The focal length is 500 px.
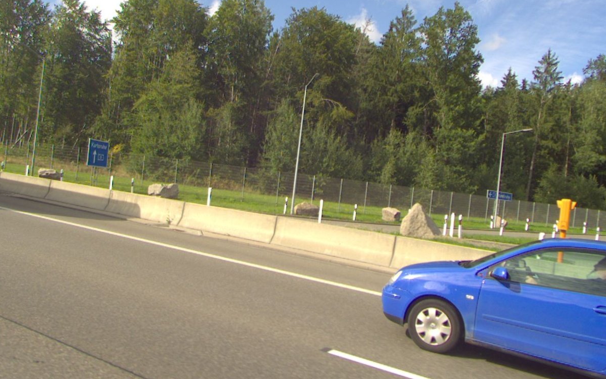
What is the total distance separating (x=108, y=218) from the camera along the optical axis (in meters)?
16.0

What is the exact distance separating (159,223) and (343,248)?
623 centimetres

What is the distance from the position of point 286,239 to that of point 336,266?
2.55m

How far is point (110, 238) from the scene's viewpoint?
11.2 meters

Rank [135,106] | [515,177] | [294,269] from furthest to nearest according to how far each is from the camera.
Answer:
[515,177] > [135,106] > [294,269]

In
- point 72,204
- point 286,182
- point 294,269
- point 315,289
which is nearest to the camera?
point 315,289

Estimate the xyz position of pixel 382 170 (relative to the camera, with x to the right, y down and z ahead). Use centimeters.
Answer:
(836, -196, 5361)

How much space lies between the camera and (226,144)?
51.2 m

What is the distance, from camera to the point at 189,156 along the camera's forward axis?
156ft

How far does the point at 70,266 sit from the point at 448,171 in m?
54.7

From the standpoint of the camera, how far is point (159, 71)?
206ft

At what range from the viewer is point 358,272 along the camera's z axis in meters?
11.3

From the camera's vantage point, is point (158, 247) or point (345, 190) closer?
point (158, 247)

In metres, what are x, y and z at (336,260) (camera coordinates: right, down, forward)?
(0.81, 1.69, 12.50)

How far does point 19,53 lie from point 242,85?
40.3 metres

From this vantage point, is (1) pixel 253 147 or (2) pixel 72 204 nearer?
(2) pixel 72 204

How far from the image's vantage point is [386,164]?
53.5 m

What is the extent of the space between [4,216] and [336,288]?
907 cm

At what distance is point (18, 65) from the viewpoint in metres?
74.8

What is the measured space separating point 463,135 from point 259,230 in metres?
46.6

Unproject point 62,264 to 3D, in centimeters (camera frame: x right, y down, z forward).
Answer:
(-365, 109, 743)

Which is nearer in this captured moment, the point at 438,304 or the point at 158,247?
the point at 438,304

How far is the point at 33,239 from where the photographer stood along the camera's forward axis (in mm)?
9499
